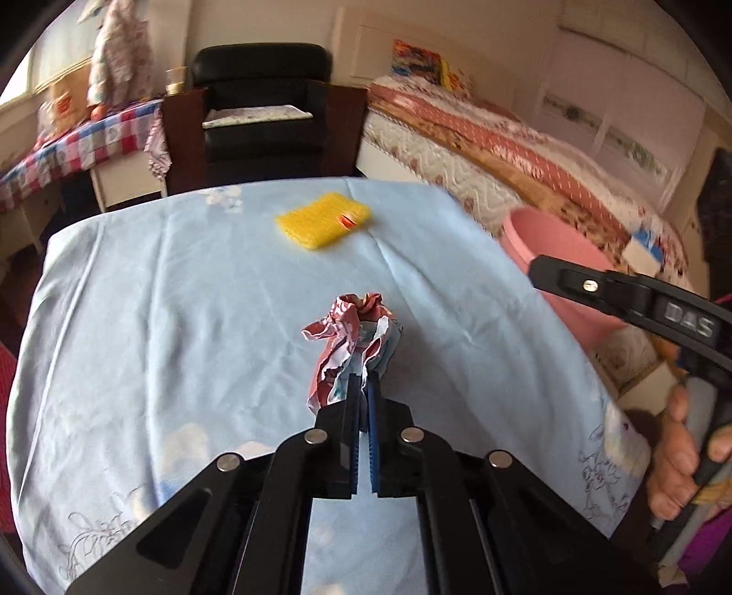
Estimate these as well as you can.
Give me the range from the camera to the crumpled red-and-white wrapper @ (354,340). Give it in millimeters. Answer in JSON.
=> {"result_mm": 140}
Say the depth of the bench @ (137,297). Give it in millimeters. Answer in JSON.
=> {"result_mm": 172}
From the camera's viewpoint, is point (349,516) closer in than the yellow sponge @ (322,220)? Answer in JSON.
=> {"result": true}
Depth of point (451,165) from the viewer? Give it in millimeters. Answer in JSON.
=> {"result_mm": 812}
does point (396,407) sit further than 150mm away from the lens
Answer in JSON.
=> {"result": false}
Looking at this photo, what's the depth of point (361,366)? Give it in millimeters. Answer in JSON.
=> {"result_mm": 136}
